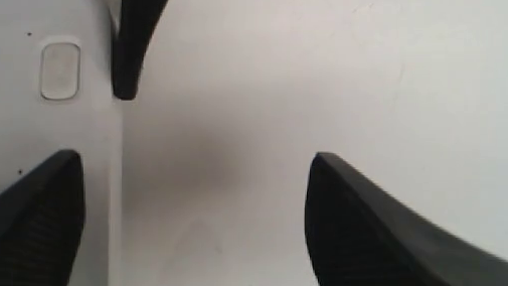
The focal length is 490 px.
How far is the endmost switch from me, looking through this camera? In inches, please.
Estimated at 6.1 inches.

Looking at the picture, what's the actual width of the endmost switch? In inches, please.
About 0.5 inches.

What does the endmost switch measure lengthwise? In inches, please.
Around 0.7 inches long.

